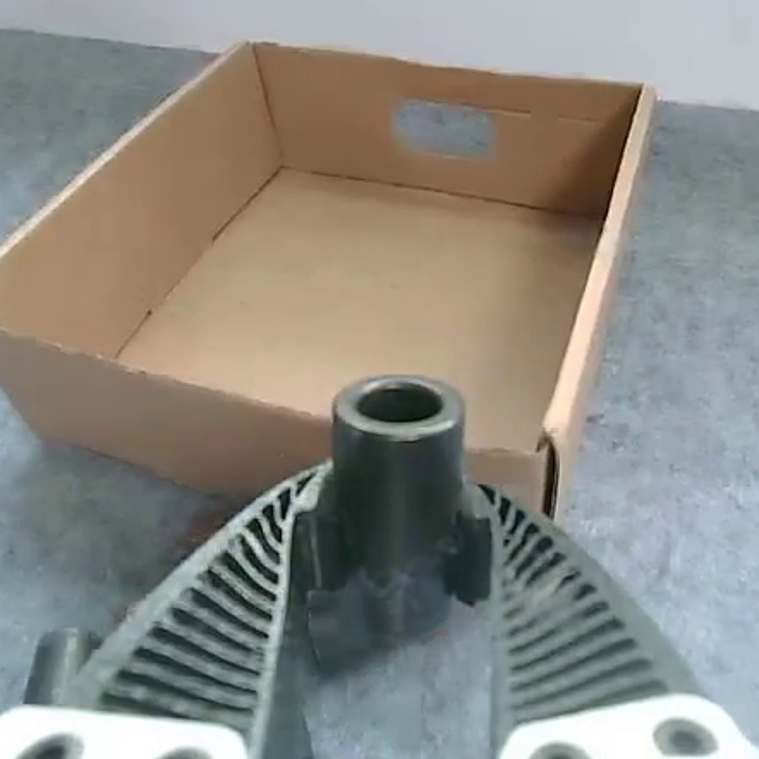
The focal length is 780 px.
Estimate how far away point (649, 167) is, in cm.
40.5
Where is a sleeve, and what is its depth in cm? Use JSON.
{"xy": [394, 452], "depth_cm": 10.3}
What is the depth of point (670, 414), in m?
0.282
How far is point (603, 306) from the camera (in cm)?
24.0
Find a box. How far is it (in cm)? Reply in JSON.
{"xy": [117, 236], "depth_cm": 28.9}
